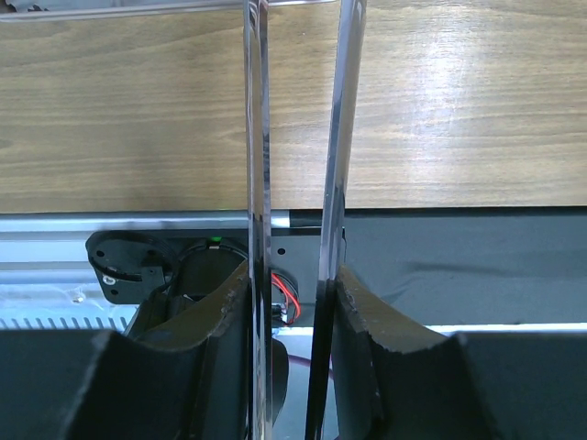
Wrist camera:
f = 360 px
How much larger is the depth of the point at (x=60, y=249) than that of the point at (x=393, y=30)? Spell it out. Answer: seventy-six millimetres
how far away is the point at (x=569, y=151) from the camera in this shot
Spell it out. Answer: two hundred fifty-one millimetres
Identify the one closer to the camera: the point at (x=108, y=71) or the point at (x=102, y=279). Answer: the point at (x=108, y=71)
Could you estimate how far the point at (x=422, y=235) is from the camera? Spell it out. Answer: two hundred eighty-four millimetres
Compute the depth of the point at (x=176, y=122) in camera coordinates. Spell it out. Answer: two hundred thirty-four millimetres
